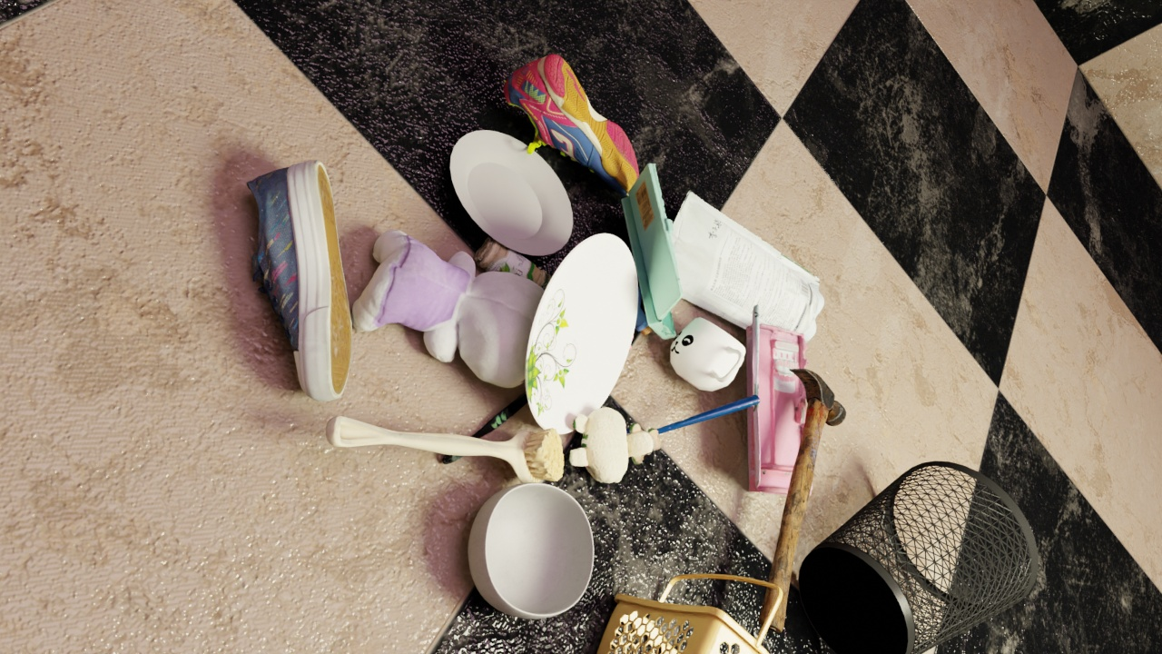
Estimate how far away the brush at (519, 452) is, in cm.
81.5
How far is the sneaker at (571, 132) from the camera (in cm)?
106.0
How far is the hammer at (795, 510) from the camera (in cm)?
103.9
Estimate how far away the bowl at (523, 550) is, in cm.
84.7
